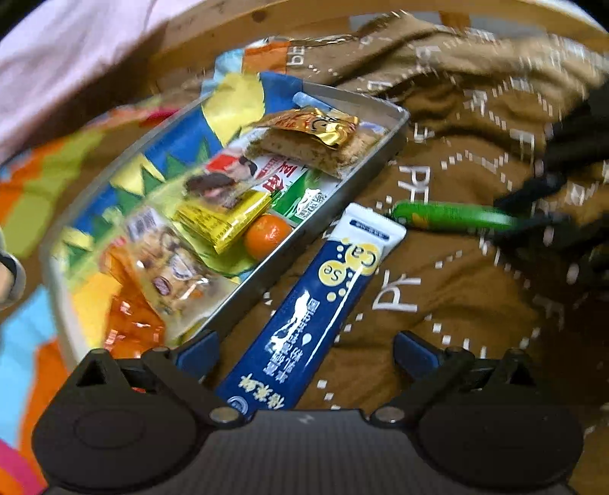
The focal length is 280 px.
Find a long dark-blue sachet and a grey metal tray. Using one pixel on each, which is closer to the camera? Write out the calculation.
Long dark-blue sachet: pixel (315, 304), depth ≈ 16.0 cm
Grey metal tray: pixel (315, 225), depth ≈ 18.7 cm
Compare the depths: 16.0 < 18.7
Closer: long dark-blue sachet
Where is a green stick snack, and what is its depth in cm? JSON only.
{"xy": [449, 216], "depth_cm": 16.8}
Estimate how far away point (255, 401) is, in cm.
13.9
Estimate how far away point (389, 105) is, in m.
0.227
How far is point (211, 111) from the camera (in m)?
0.316
